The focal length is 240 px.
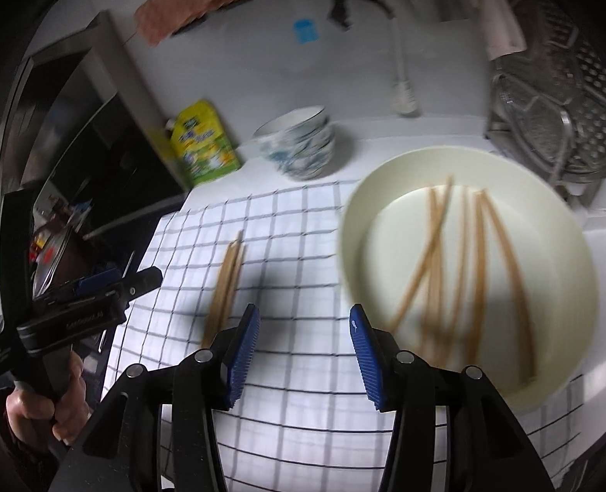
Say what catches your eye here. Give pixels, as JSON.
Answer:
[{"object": "cream plate", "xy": [566, 232]}]

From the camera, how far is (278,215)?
13.74 inches

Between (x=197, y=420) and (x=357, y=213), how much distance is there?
22.4cm

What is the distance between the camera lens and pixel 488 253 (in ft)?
0.67

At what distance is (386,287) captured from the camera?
0.22 meters

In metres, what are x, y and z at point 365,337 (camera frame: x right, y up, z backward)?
(0.025, -0.036, -0.087)

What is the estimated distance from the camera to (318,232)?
0.31 meters

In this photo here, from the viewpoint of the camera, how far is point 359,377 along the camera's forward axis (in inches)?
7.75

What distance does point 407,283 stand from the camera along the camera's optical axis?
216 mm

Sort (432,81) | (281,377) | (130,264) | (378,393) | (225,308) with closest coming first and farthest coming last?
(378,393), (281,377), (225,308), (432,81), (130,264)

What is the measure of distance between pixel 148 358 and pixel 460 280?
410 mm

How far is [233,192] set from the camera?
43.7cm

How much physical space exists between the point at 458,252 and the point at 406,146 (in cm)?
25.7

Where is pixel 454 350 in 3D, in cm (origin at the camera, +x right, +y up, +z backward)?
(13.4, -9.0, -16.4)

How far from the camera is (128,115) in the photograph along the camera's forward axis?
313 mm

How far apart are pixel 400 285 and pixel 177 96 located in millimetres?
522

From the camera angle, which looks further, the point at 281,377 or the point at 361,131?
the point at 361,131

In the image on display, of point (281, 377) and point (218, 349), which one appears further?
point (281, 377)
